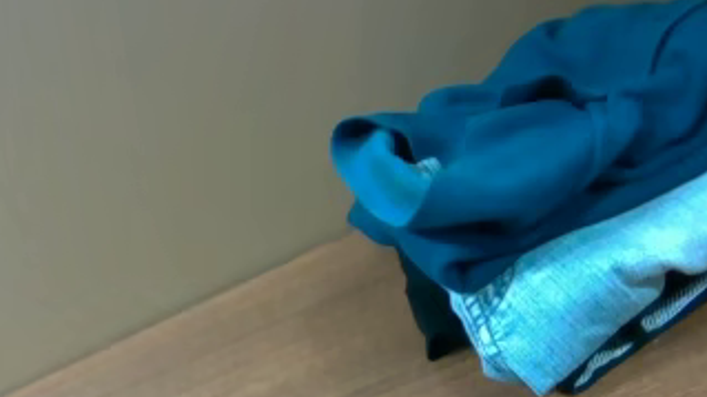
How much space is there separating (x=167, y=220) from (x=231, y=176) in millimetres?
68

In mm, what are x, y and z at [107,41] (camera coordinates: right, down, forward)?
(-185, -118, 540)

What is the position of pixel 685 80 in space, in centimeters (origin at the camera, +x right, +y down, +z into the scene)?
(16.8, -5.9, 37.6)

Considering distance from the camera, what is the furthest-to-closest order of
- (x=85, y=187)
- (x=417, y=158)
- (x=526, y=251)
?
(x=85, y=187)
(x=417, y=158)
(x=526, y=251)

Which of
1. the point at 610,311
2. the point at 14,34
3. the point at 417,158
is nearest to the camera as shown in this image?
the point at 610,311

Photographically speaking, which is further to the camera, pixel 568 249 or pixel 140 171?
pixel 140 171

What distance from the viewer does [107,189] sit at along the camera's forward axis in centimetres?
58.5

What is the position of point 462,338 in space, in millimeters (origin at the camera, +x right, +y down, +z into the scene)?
(63, 83, 422)

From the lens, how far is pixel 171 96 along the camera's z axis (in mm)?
564

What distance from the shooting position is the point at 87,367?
623 millimetres

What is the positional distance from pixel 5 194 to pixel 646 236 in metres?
0.480

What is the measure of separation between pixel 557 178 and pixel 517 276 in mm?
51

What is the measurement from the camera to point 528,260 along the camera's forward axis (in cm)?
36.3

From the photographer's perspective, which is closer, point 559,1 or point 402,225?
point 402,225

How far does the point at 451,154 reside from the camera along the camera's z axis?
42.6 cm

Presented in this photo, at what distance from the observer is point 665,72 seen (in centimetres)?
38.5

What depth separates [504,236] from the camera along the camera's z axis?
0.356 meters

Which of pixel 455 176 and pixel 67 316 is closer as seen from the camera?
pixel 455 176

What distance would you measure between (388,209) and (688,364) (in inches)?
6.34

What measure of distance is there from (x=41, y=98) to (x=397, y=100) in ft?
0.920

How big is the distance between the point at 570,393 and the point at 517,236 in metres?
0.082

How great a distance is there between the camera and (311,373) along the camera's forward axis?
466 mm

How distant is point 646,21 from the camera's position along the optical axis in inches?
16.87
